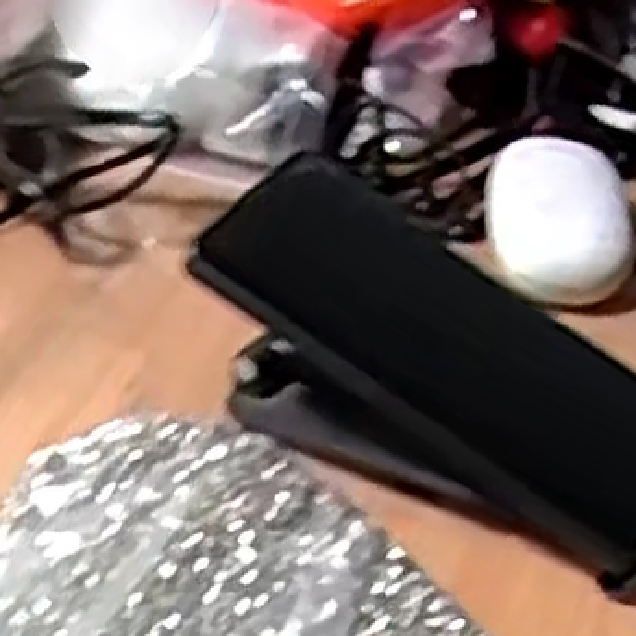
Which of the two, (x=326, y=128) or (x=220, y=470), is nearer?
(x=220, y=470)

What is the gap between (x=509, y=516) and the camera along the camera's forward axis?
416 millimetres

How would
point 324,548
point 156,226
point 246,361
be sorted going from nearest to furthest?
point 324,548 < point 246,361 < point 156,226

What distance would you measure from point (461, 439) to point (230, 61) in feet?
0.850

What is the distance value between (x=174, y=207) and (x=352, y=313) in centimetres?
20.6

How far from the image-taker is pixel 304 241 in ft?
1.399

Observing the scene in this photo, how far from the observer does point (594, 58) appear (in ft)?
2.143

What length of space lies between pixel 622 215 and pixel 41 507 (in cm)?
28.5

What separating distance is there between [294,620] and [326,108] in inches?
11.60

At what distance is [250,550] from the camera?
1.242 feet

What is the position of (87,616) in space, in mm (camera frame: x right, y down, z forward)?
(-60, 78, 365)

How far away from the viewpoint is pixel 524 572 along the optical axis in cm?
42.3

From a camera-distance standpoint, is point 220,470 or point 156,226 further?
point 156,226

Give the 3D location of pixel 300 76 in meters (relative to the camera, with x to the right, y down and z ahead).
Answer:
(-0.007, -0.104, 0.609)

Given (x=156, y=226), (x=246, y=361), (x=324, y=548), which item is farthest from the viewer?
(x=156, y=226)

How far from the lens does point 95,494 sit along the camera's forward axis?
390 millimetres

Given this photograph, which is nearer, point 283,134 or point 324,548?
point 324,548

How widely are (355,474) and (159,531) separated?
0.298 ft

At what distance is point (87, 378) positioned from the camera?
49.8 centimetres

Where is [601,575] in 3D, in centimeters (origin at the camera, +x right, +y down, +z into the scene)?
(8.4, 7.7, 40.9)

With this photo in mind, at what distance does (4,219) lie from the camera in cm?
58.7

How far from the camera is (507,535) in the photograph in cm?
42.8

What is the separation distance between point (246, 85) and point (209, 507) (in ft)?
0.881
